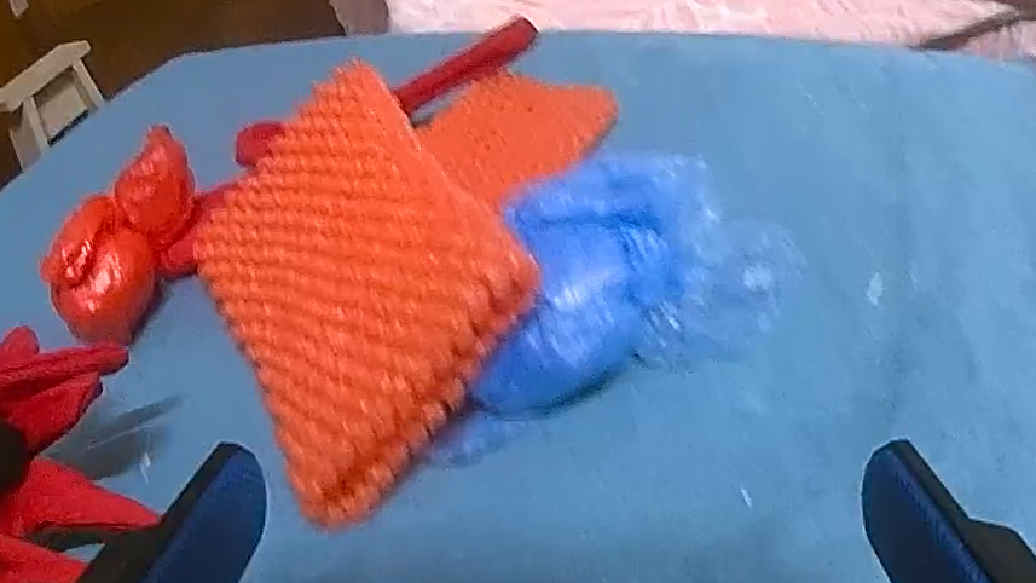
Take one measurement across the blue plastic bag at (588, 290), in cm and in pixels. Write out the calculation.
Real span: about 6.2 cm
Edges: (545, 183), (621, 369)
Span in pixels = sqrt((621 - 545)^2 + (369 - 183)^2) = 201 px
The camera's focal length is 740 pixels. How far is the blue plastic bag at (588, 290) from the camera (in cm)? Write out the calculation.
Depth = focal length * real span / span in pixels = 740 * 6.2 / 201 = 22.8 cm
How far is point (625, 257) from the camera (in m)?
0.213
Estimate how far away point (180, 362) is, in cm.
24.4
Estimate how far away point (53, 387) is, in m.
0.173
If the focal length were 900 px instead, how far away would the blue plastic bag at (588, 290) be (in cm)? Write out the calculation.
Depth = focal length * real span / span in pixels = 900 * 6.2 / 201 = 27.8 cm
